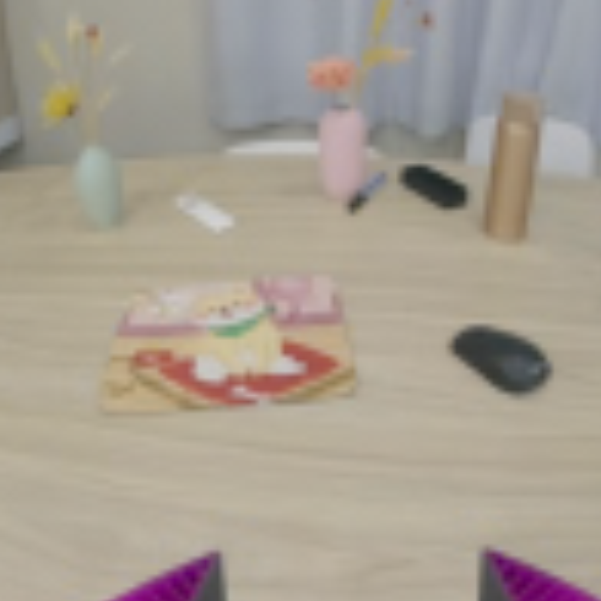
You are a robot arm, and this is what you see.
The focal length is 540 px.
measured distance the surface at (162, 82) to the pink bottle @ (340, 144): 82.7 cm
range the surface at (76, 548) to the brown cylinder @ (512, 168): 67.1 cm
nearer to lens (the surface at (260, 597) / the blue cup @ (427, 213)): Can't see any blue cup
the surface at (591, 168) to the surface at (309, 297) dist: 108.5 cm
